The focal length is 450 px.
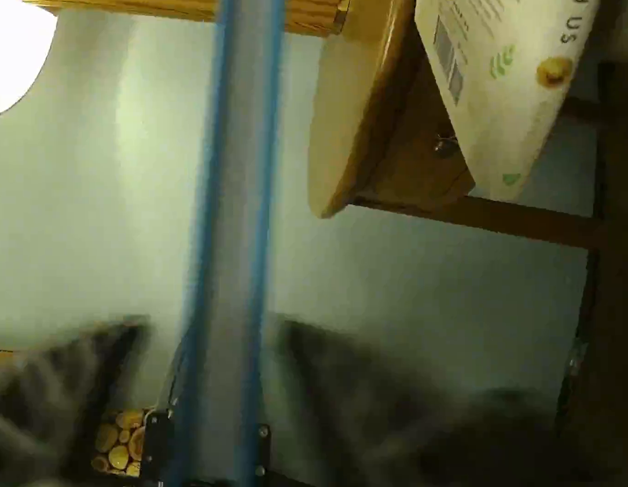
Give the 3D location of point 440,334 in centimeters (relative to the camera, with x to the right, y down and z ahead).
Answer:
(24.9, 17.8, 93.0)

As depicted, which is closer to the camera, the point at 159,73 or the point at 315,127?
the point at 315,127

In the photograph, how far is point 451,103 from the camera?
0.675ft

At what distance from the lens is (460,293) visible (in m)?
0.934

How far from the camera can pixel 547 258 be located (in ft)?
3.156

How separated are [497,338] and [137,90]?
873 millimetres

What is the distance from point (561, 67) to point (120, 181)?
0.820m

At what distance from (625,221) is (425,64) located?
751 mm

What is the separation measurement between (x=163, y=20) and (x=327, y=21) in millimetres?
488

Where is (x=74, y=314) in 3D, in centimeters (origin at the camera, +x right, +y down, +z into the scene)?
(-45.6, 14.7, 80.5)

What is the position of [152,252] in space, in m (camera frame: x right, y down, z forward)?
(-0.302, 0.022, 0.826)

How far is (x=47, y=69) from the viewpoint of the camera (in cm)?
79.3

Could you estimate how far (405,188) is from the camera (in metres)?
0.458

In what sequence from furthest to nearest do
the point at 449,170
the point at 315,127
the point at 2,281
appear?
1. the point at 2,281
2. the point at 315,127
3. the point at 449,170

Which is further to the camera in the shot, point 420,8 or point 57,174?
point 57,174

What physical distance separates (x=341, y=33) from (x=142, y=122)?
1.557 feet

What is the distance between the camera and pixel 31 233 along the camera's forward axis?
2.594ft

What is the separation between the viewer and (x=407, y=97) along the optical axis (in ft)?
1.174

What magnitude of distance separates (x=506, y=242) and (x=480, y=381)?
0.278 m

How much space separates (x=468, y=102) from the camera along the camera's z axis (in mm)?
185

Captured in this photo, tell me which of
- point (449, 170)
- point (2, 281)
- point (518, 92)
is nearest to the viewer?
point (518, 92)

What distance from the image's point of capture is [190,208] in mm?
837
